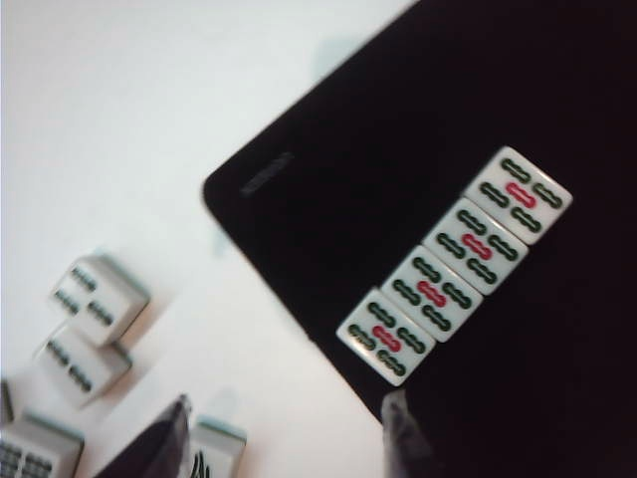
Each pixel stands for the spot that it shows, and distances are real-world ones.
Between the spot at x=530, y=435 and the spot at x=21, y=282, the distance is 32.1 cm.
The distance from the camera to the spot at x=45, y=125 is 28.9 cm.
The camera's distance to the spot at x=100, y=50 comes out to 28.5 cm.
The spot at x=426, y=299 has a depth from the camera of 23.6 cm.
